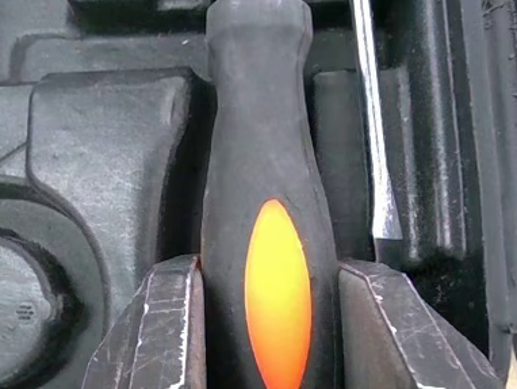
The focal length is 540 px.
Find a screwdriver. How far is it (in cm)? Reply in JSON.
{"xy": [257, 262], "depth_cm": 8.3}
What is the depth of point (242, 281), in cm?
8.3
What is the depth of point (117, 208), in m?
0.101
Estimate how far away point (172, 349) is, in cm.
6.4
